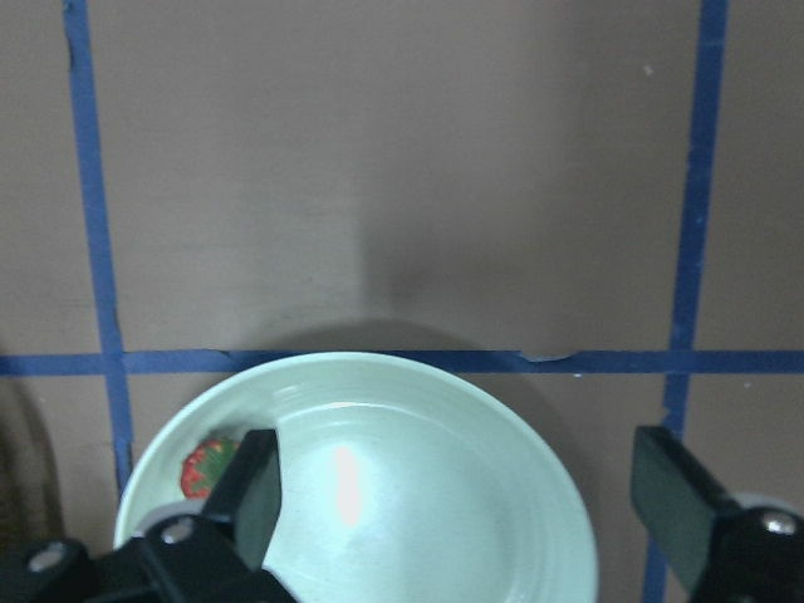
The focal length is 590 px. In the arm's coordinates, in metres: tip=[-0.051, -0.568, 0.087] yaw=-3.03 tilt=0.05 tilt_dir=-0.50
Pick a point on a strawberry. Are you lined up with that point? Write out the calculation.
Strawberry: at (205, 464)
Going straight down, the gripper lands at: (453, 374)
Error right in the picture ~ -0.095 m
Error up in the picture ~ -0.035 m
Picture right, in the arm's axes = (cos(yaw), sin(yaw)) = (cos(-3.03), sin(-3.03)) = (-0.994, -0.111)
Picture up, in the arm's axes = (-sin(yaw), cos(yaw)) = (0.111, -0.994)
Move = error right * picture right + error up * picture up = -0.095 * (-0.994, -0.111) + (-0.035) * (0.111, -0.994) = (0.091, 0.045) m
New position = tip + move = (-0.051, -0.568) + (0.091, 0.045) = (0.040, -0.523) m
Distance to move = sqrt(0.091**2 + 0.045**2) = 0.102 m
Lined up (within 0.02 m)? 0.102 >= 0.02, so no
